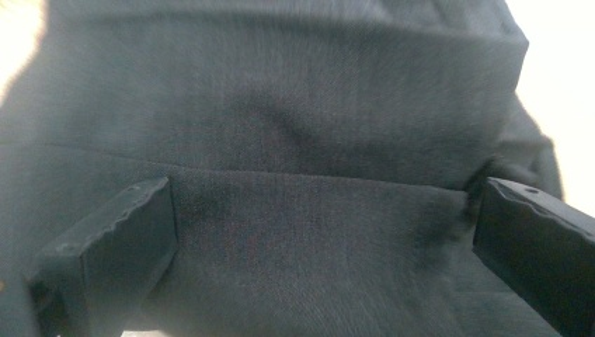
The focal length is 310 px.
> What's the distance between the spot at (564,79) and the dark folded garment at (293,141)?
17.3 centimeters.
> What's the distance between the spot at (528,79) and the spot at (569,111)?
2.7 centimeters.
> What's the distance between the spot at (549,131) and the spot at (545,107)?
1.6 centimeters.
> What's the distance between the spot at (526,89) and the spot at (581,120)?
3.1 centimeters.
